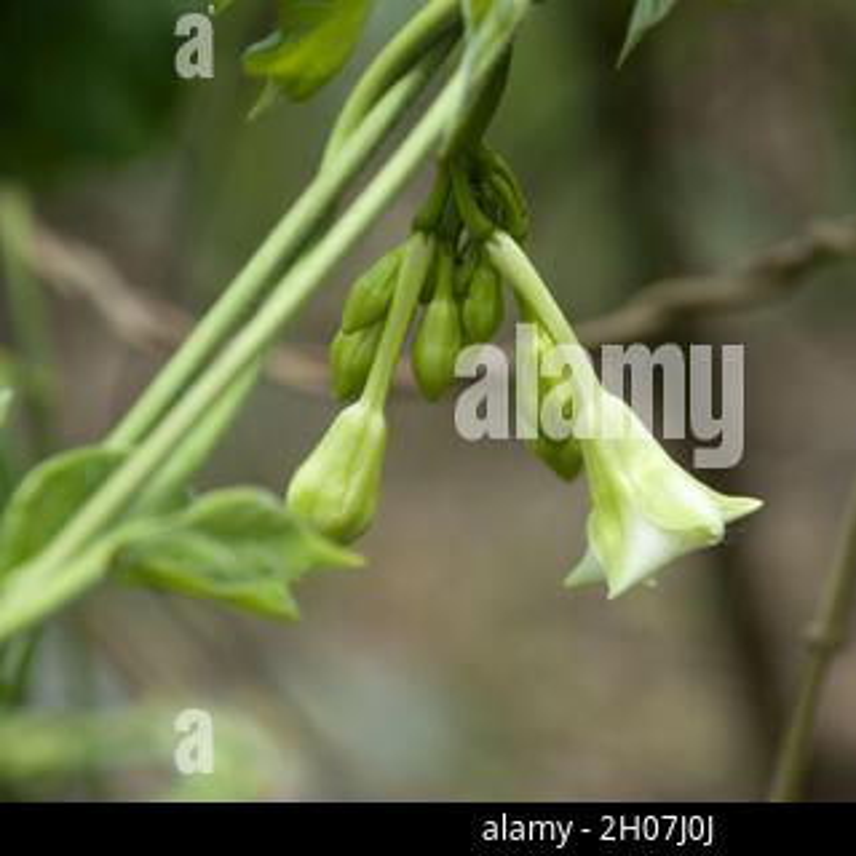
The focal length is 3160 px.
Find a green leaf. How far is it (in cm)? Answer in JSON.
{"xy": [228, 552], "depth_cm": 30.5}
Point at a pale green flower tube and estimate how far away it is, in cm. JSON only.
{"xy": [624, 466], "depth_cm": 33.6}
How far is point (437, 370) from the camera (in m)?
0.339
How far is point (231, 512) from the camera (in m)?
0.303
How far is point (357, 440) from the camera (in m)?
0.337
